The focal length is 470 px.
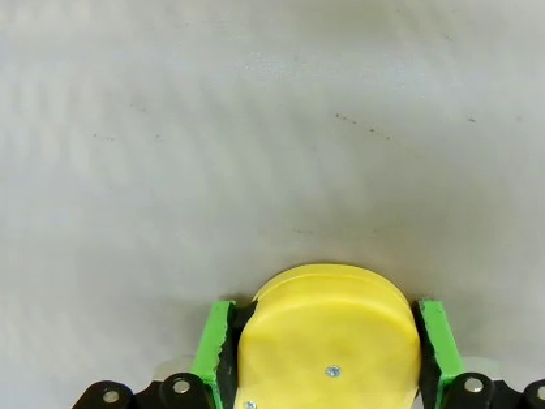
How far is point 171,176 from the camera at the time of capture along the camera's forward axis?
5.75 inches

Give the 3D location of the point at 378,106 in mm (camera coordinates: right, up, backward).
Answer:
(30, 28, -131)

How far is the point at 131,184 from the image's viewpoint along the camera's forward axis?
14.9 cm

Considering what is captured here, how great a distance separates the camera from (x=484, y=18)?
118 millimetres

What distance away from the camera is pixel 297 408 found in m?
0.13

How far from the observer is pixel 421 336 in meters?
0.13

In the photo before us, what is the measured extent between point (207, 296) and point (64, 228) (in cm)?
5.7

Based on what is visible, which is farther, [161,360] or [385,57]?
[161,360]

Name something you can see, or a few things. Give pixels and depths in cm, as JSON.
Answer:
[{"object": "yellow tape measure", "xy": [324, 348], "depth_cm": 12.4}]

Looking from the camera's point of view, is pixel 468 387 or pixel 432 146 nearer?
pixel 468 387

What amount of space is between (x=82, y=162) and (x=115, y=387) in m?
0.08

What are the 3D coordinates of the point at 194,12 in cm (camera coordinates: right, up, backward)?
(-2.3, 5.5, -12.8)

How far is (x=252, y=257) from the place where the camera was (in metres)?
0.15

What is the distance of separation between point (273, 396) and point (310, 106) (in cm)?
8.5

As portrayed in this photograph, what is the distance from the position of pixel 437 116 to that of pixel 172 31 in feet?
0.27

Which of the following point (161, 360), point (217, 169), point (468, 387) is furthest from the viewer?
point (161, 360)

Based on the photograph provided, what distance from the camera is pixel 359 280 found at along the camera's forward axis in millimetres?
130

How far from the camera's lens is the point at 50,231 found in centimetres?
16.0
